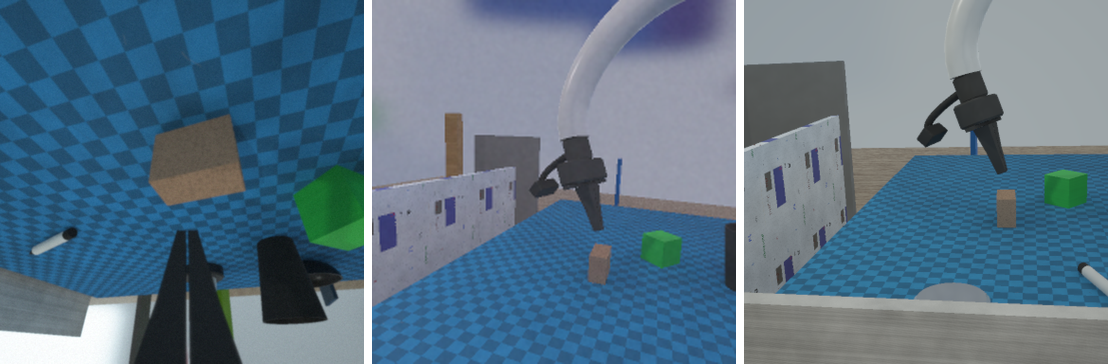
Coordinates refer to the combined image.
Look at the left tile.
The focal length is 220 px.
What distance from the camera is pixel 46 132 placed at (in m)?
0.183

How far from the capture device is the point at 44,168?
218 millimetres

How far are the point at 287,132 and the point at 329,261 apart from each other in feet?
1.228

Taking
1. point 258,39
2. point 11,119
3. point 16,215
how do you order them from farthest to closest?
point 16,215
point 11,119
point 258,39

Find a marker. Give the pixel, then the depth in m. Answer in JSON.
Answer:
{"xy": [54, 241], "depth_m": 0.325}

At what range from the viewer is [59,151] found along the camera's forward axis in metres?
0.200

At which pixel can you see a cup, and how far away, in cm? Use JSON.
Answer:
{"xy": [286, 284], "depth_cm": 28.0}

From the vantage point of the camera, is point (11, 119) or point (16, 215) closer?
point (11, 119)

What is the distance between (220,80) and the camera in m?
0.144

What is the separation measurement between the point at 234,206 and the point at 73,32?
0.221 metres

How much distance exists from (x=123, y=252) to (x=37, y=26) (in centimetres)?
34.4

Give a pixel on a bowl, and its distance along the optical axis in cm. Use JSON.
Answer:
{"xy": [321, 269], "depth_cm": 37.0}

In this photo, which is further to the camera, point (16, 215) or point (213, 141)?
point (16, 215)

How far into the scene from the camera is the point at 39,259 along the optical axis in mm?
428

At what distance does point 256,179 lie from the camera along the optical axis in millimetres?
223

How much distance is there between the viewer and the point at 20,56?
137 mm

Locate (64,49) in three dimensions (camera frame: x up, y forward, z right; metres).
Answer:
(0.079, 0.133, -0.069)

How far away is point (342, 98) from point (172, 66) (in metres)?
0.121

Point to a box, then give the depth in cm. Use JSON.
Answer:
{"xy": [196, 162], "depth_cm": 14.4}

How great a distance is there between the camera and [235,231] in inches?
12.60

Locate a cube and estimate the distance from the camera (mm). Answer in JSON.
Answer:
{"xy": [346, 210], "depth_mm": 184}

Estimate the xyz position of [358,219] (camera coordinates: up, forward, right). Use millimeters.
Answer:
(-31, 173, 146)
